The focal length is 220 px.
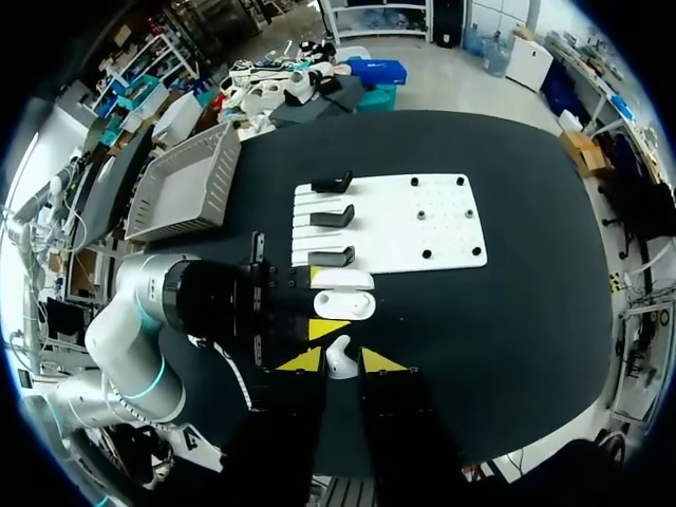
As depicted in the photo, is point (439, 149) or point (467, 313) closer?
point (467, 313)

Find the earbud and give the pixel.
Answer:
[338,354]

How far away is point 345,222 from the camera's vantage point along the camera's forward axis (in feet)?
1.031

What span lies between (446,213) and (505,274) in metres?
0.137

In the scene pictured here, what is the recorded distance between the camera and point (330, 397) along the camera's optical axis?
29.2 centimetres

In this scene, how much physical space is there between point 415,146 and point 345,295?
0.330m

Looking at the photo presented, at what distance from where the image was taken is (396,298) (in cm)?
30.8

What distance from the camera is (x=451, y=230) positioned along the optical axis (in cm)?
30.5

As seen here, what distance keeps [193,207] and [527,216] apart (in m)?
0.696

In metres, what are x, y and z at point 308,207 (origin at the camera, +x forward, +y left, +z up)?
(0.354, 0.055, 0.095)

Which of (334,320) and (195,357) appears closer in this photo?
(334,320)

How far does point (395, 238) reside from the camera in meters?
0.318

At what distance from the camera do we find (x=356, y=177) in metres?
0.360

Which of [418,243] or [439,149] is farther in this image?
[439,149]

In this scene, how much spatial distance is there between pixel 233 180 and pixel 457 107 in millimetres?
1761

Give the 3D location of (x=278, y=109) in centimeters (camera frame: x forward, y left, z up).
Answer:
(63.5, 23.1, 56.2)

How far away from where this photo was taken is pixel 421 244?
0.309m

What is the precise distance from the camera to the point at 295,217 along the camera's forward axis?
35.9cm
